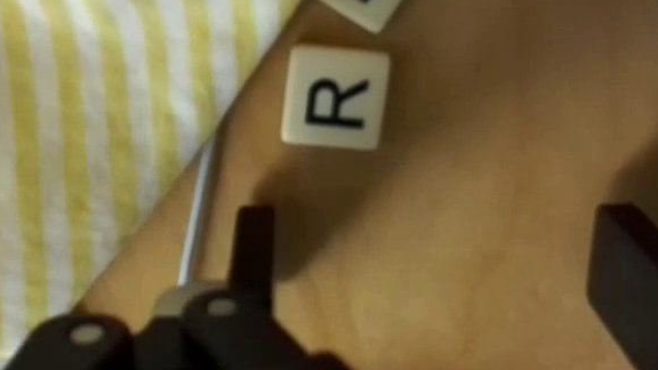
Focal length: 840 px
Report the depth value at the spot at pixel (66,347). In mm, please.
about 109 millimetres
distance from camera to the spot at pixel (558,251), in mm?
about 177 millimetres
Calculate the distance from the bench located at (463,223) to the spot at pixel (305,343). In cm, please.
about 4.2 centimetres
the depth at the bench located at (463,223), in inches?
about 6.8 inches
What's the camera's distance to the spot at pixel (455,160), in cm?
about 16.8 centimetres
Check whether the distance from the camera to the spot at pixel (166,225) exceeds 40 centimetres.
no
